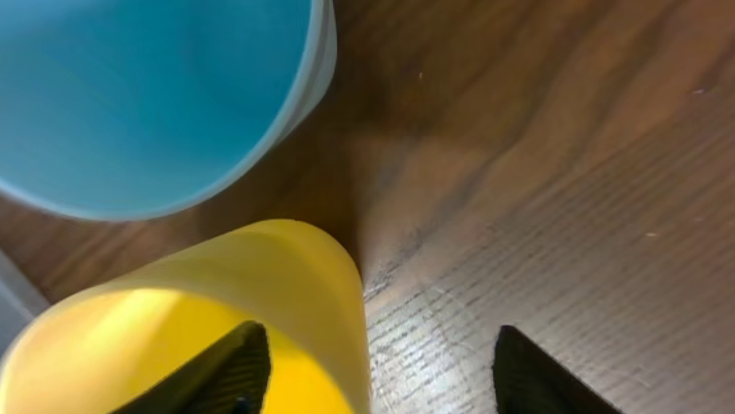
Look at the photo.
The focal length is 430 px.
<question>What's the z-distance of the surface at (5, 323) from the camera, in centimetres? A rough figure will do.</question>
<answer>Depth: 17cm.</answer>
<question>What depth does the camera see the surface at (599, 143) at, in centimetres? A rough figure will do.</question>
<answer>Roughly 14cm.</answer>
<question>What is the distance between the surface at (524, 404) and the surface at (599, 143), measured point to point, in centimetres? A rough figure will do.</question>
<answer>Close to 11cm.</answer>
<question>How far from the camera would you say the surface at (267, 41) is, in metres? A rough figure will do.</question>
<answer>0.15m.</answer>
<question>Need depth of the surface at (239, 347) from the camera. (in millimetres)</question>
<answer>The surface at (239, 347) sits about 81mm away.</answer>
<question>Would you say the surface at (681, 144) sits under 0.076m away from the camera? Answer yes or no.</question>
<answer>no</answer>
